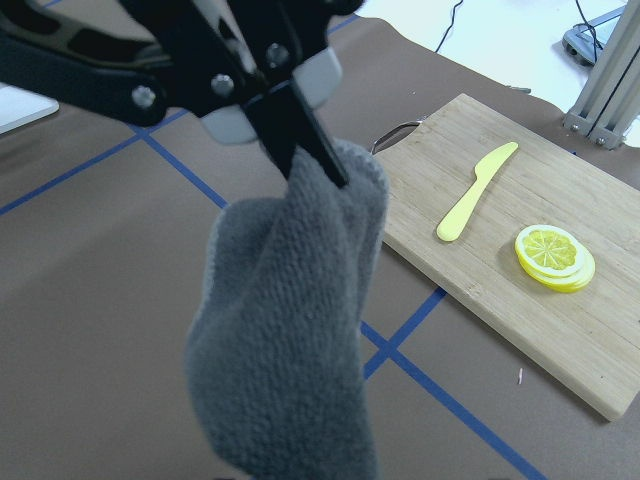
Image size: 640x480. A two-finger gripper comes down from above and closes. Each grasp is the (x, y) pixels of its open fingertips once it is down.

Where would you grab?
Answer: [[505, 237], [597, 291]]

